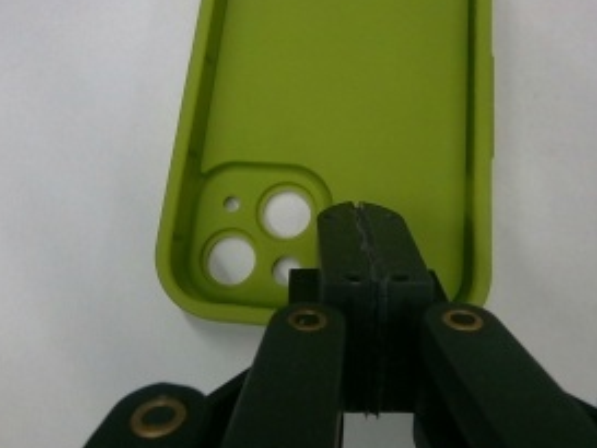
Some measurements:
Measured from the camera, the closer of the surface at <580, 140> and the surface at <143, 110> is the surface at <580, 140>.
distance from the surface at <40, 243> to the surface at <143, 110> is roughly 5 cm
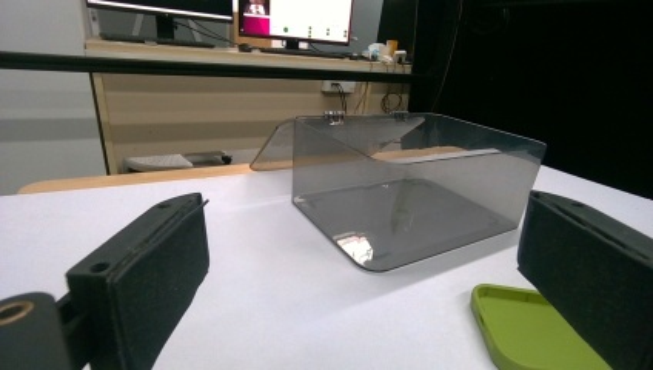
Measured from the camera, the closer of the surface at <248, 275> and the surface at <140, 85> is the surface at <248, 275>.
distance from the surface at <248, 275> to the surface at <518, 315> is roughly 21 cm
